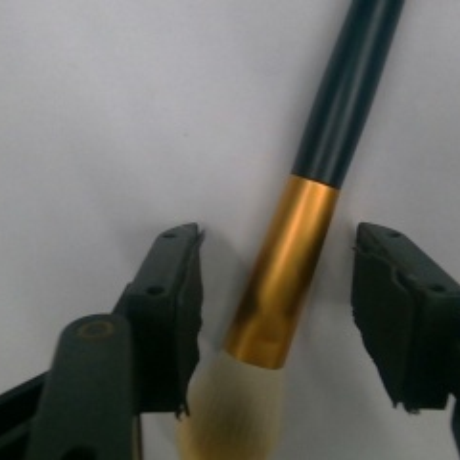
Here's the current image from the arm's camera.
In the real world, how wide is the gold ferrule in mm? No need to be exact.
13 mm
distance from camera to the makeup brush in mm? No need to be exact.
102 mm
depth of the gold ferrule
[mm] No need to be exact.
99 mm
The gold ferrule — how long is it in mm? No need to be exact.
46 mm
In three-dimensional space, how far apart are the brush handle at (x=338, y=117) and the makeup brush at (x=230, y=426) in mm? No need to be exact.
78 mm
